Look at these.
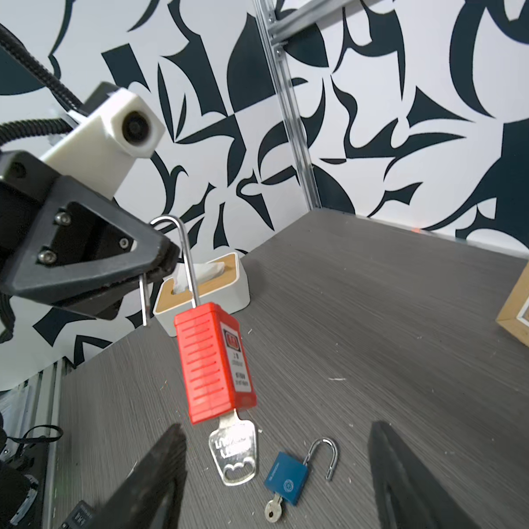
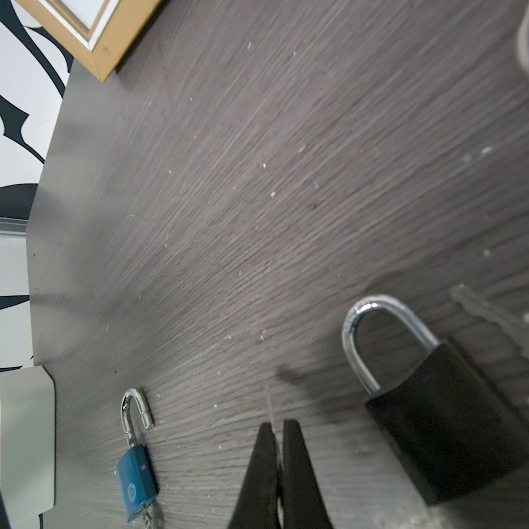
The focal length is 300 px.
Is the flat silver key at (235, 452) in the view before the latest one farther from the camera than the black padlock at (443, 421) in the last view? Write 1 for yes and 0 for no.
1
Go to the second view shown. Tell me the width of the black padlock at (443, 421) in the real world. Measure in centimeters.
3.1 cm
